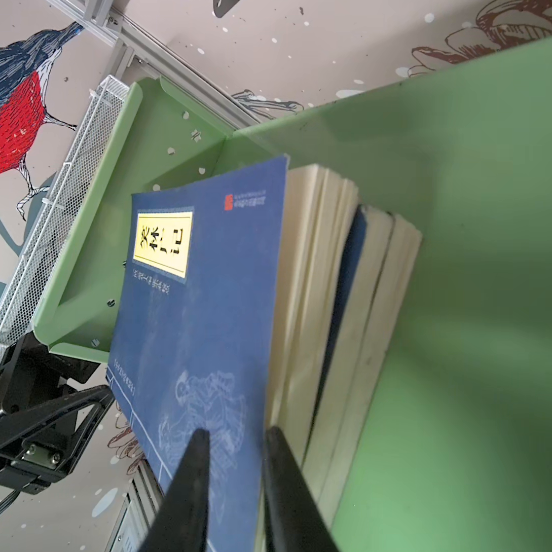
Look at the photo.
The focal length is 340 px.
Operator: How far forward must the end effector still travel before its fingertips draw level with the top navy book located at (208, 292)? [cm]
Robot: 5.7cm
